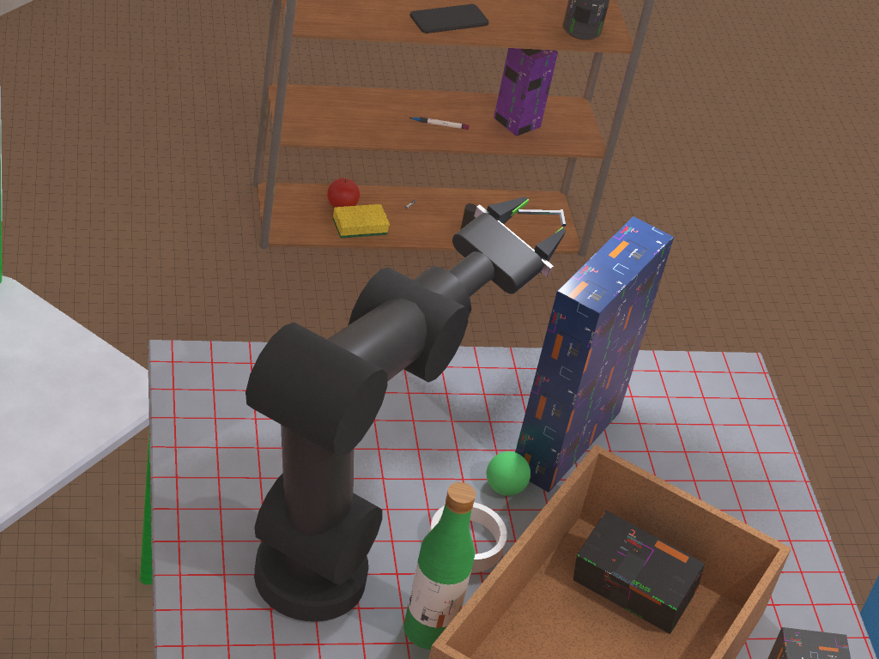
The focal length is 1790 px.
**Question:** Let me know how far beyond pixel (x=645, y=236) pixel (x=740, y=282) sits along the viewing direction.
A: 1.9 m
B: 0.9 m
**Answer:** A

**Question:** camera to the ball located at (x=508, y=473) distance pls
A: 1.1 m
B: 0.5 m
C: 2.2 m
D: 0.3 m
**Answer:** C

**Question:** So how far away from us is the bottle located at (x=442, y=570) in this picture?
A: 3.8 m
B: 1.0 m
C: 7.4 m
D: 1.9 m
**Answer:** D

